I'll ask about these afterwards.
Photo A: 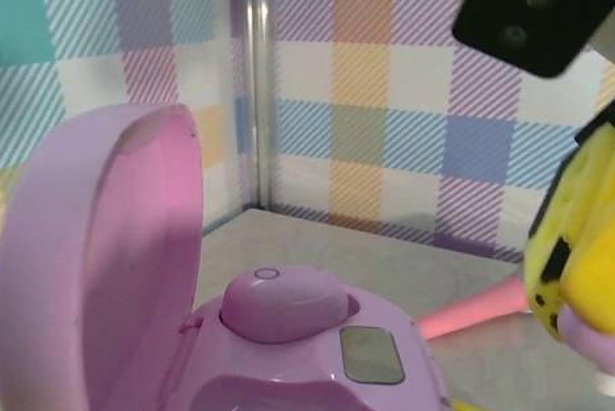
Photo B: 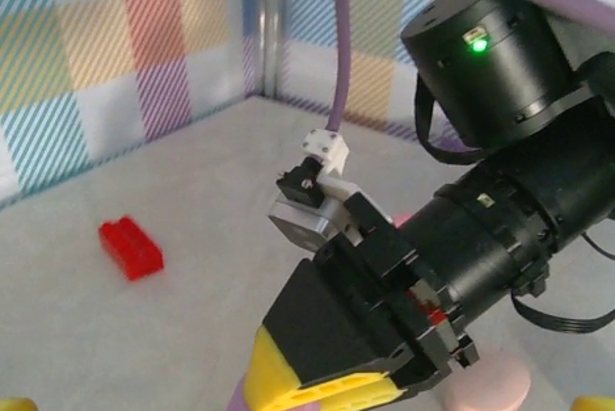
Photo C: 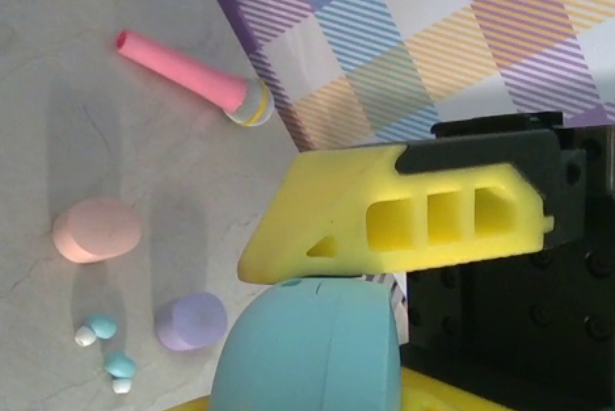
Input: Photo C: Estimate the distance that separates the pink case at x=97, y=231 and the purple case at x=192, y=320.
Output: 96 millimeters
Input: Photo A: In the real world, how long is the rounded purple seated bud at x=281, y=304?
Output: 21 millimeters
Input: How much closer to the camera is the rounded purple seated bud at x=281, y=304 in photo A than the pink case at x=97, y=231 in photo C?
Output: 261 millimeters
